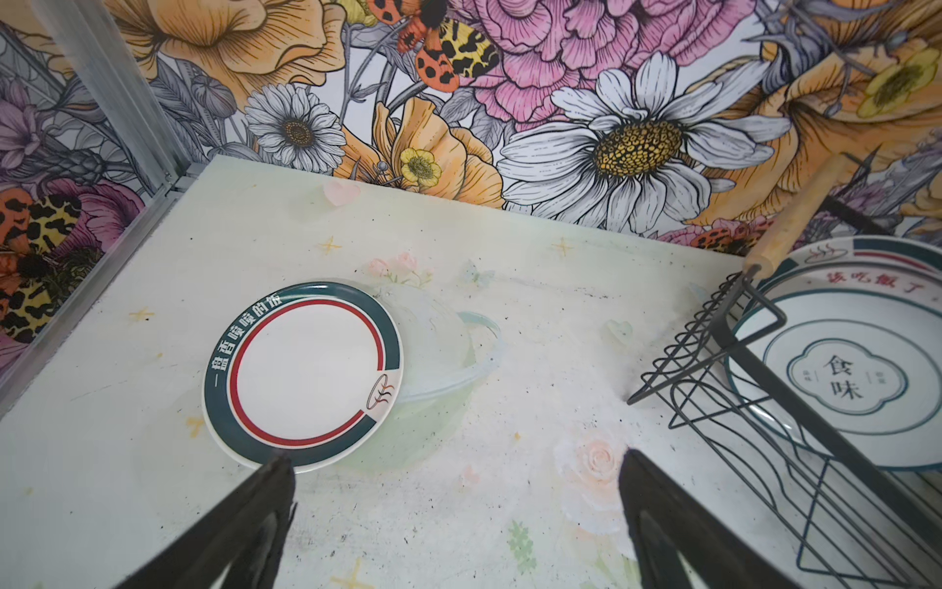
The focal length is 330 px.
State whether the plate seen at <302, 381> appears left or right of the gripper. left
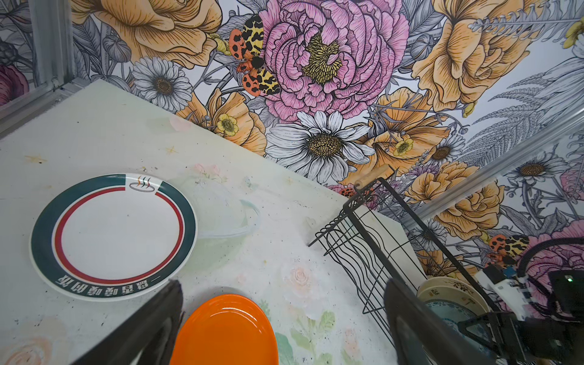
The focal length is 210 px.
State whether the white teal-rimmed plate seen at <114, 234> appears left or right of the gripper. left
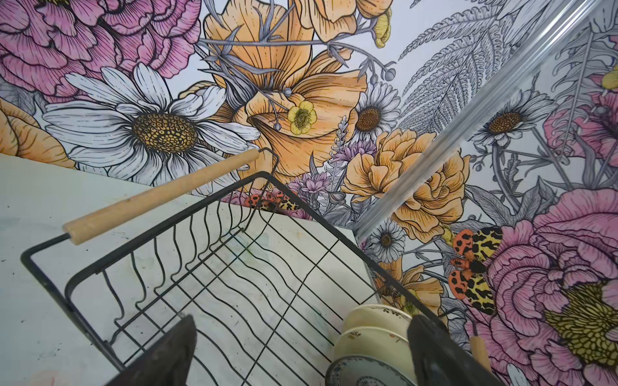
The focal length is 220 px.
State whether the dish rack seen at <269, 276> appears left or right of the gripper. left
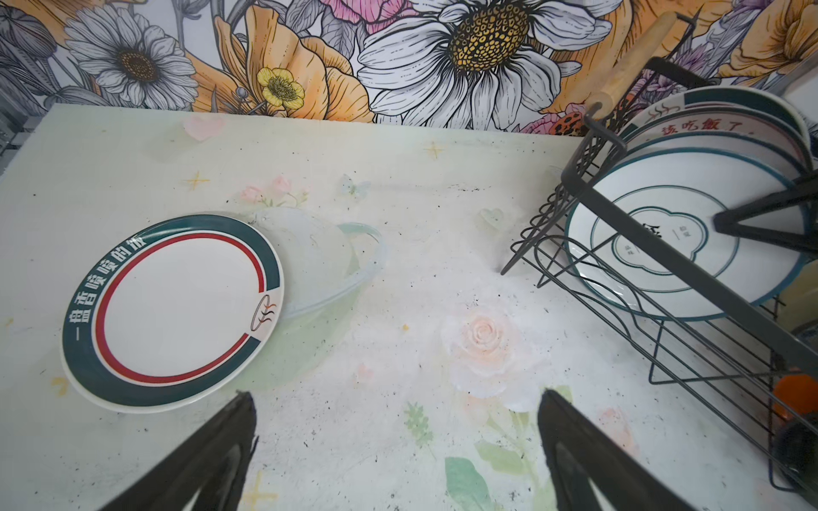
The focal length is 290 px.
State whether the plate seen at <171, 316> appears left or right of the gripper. left
